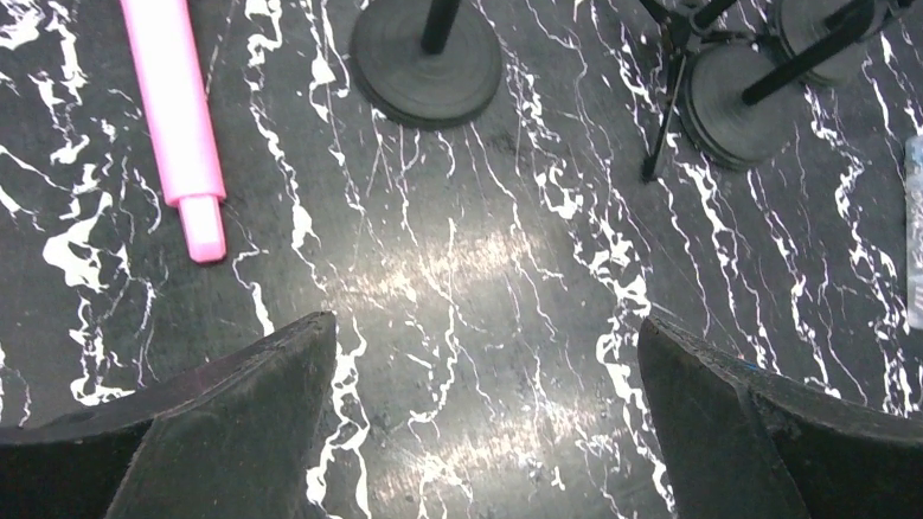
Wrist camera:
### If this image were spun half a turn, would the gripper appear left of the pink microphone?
yes

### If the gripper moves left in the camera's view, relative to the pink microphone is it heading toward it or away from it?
toward it

